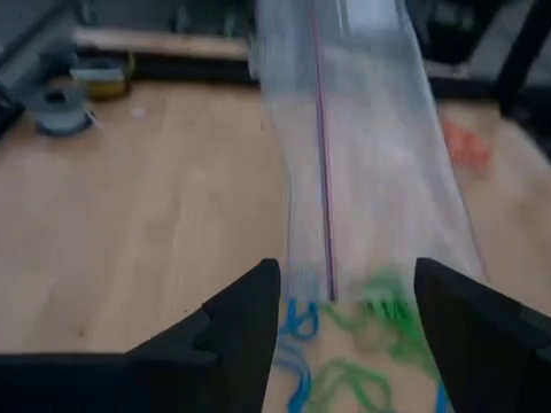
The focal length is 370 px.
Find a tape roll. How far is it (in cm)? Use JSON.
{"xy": [56, 104], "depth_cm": 42.9}
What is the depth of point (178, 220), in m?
0.370
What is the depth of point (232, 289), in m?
0.083
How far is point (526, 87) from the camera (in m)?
0.683
